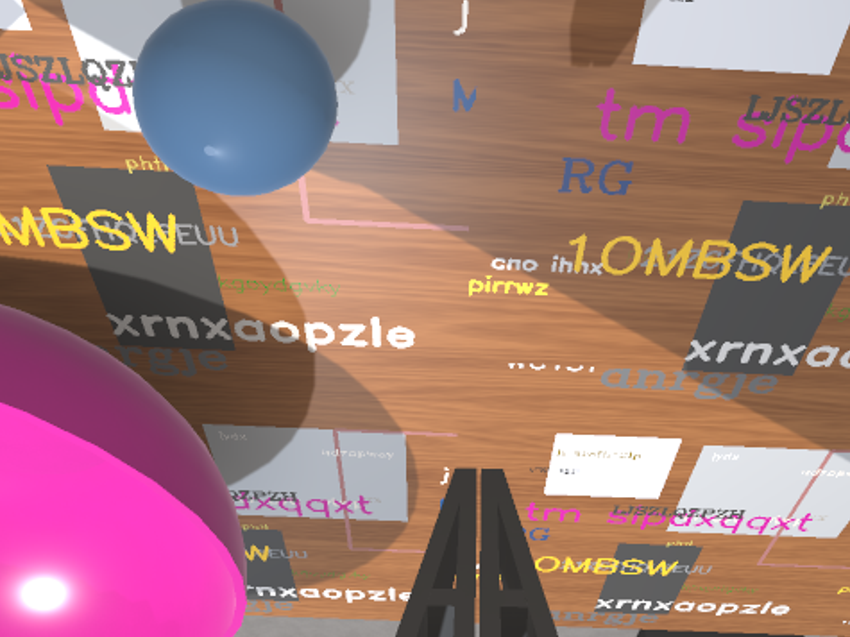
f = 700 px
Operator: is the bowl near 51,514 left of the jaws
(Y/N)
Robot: Y
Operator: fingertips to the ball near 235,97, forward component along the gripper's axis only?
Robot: Close to 2.7 cm.
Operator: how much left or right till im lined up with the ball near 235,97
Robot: Roughly 4.4 cm to the left for the ball near 235,97.
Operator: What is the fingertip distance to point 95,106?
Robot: Around 12.8 cm, I'd say.
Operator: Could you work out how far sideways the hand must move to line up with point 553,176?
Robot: Just about 1.9 cm to the right.
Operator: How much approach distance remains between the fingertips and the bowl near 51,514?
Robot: Approximately 10.8 cm.
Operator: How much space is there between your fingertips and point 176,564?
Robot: About 18.7 cm.
